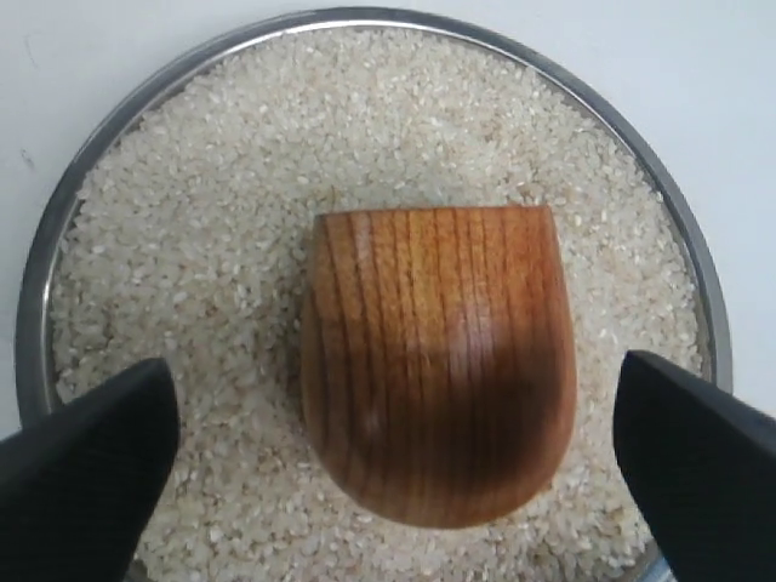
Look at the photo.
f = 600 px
Q1. For the wooden cup, is its width over 3 centimetres? Reply YES or NO.
A1. YES.

Q2. Which would the camera see as farther away: the wooden cup or the rice?
A2. The rice.

